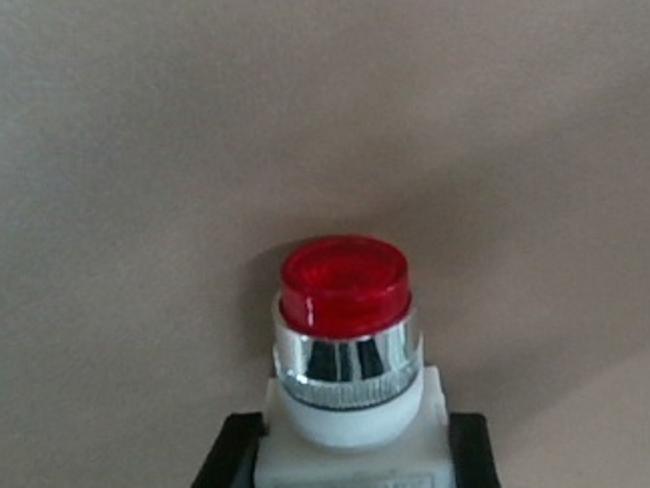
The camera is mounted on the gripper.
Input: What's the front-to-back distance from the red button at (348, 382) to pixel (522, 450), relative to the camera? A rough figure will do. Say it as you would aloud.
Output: four centimetres
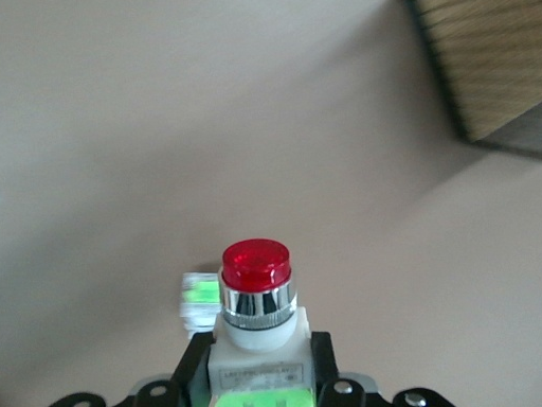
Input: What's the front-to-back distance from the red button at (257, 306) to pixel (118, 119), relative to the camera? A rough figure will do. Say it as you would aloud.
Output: twenty centimetres
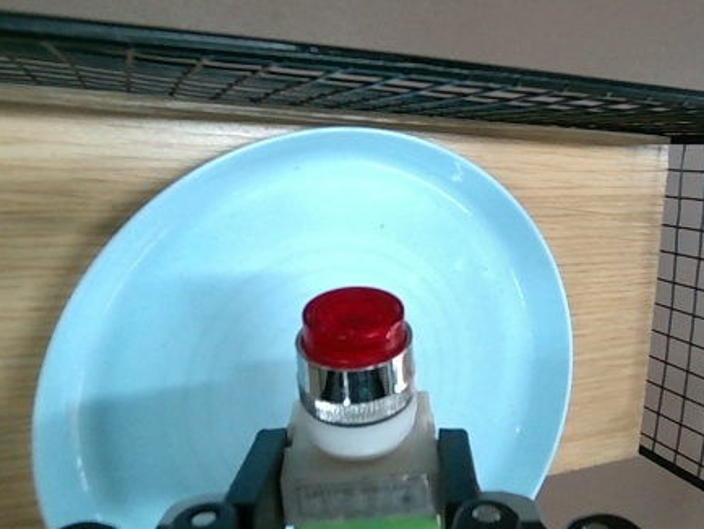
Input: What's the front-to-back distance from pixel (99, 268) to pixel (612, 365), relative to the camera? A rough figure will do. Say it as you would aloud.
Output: ten centimetres
